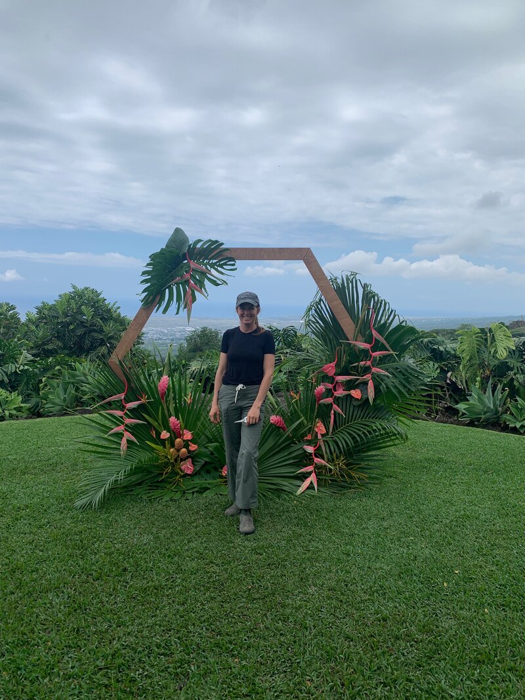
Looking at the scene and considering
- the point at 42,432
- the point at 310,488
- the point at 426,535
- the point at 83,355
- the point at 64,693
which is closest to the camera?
the point at 64,693

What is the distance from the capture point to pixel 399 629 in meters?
2.42

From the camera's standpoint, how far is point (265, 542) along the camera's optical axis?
128 inches

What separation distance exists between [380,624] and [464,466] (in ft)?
9.65

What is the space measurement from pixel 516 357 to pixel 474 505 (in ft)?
17.8

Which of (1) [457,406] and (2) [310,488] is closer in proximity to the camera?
(2) [310,488]

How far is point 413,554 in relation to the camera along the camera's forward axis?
123 inches

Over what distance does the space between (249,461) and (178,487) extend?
0.94 m

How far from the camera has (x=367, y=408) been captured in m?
4.39

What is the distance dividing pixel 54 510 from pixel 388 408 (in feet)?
9.87

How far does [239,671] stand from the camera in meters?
2.16

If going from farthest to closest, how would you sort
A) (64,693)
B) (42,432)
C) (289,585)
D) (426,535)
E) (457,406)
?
(457,406) > (42,432) > (426,535) > (289,585) > (64,693)

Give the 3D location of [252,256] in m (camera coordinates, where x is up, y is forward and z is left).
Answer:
(0.85, 4.27, 0.09)

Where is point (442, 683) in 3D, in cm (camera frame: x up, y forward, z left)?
(-150, 211, -81)

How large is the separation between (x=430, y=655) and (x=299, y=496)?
1848mm

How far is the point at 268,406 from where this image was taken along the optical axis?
4430 mm

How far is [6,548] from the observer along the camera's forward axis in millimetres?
3156

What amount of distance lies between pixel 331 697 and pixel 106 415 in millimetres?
2863

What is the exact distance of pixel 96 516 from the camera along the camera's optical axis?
142 inches

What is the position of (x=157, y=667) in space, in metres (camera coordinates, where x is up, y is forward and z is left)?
(-1.48, 2.19, 0.49)

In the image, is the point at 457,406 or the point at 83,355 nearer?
the point at 457,406

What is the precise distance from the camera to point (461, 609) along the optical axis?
8.49 feet

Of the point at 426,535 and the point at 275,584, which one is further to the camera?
the point at 426,535
